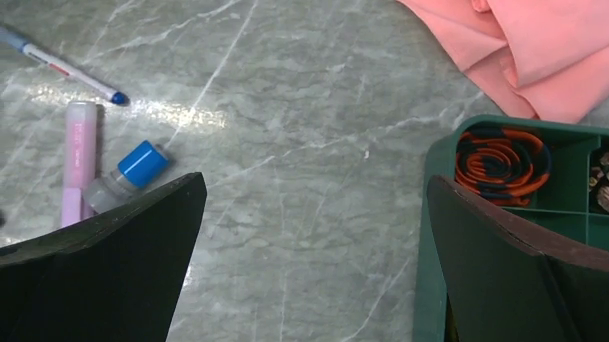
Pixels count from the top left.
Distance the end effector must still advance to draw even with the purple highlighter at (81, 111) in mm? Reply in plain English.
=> Looks like 143 mm.
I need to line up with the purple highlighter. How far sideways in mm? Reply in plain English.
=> Close to 205 mm left.
